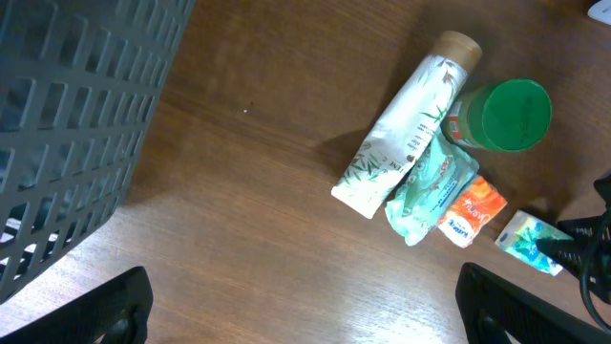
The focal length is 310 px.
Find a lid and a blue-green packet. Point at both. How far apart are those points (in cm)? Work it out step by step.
Lid: at (516, 111), depth: about 27.9 cm
Blue-green packet: at (444, 171), depth: about 32.9 cm
Difference in the image plane: about 7.1 cm
Depth difference = 32.9 - 27.9 = 5.0 cm
Total distance = sqrt(difference in the image plane^2 + depth difference^2) = sqrt(7.1^2 + 5.0^2) = 8.7 cm
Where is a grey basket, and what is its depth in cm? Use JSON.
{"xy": [88, 49], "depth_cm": 17.1}
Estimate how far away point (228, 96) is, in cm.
35.0
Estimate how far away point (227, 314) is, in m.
0.391
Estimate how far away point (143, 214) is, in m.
0.367
